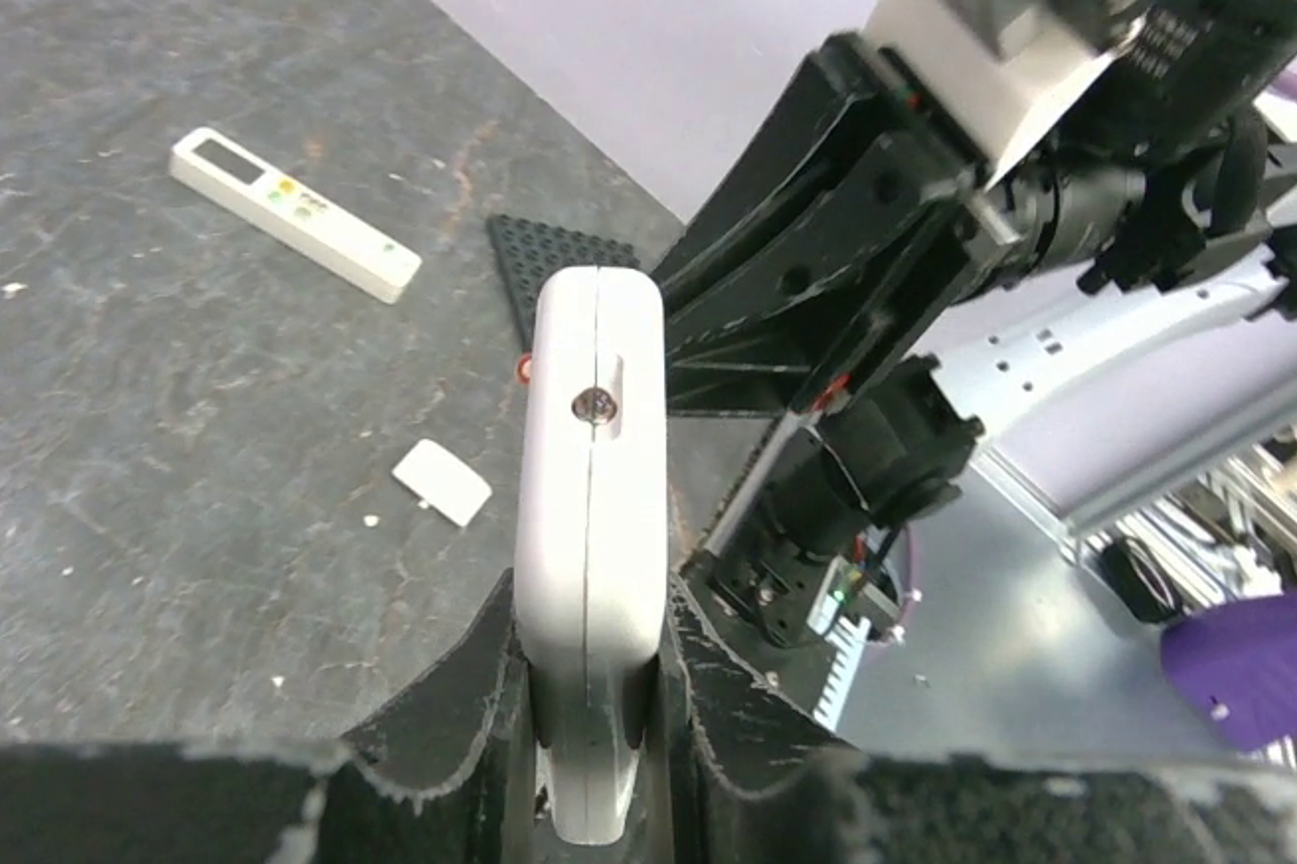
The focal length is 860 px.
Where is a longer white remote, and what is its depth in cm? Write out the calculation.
Pixel: (218, 167)
Endpoints: (176, 143), (408, 282)
Size in pixels = √((408 - 176)² + (282 - 143)²) = 270 px
Real size ≈ 15.2 cm
Distance = focal length · real size / size in pixels = 860 · 15.2 / 270 = 48.4 cm
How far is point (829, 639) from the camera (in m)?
0.56
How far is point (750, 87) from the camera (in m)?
0.75
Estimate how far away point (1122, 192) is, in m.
0.28
